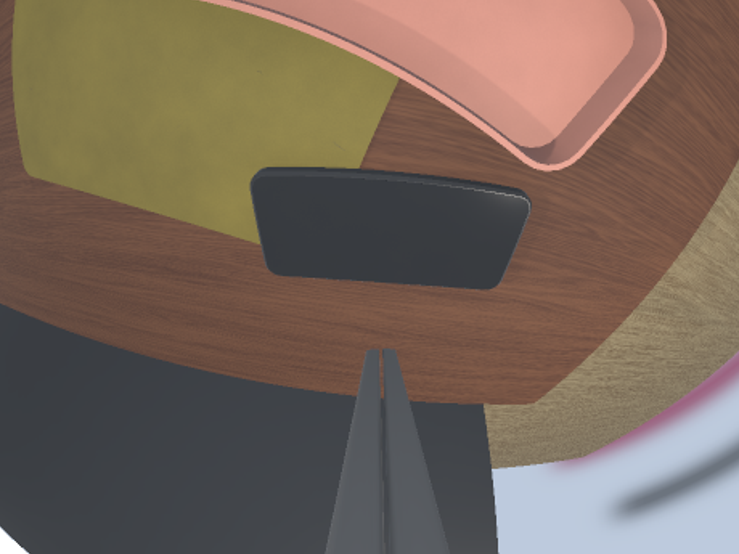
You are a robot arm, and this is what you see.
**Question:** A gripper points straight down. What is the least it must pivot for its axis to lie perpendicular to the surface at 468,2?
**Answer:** 0°.

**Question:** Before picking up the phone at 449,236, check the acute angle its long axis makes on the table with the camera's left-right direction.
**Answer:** 3°.

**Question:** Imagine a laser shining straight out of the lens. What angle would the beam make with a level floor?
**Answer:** 46°.

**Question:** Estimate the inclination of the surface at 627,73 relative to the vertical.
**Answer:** 0°.

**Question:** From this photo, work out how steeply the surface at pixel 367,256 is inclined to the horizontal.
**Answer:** 0°.

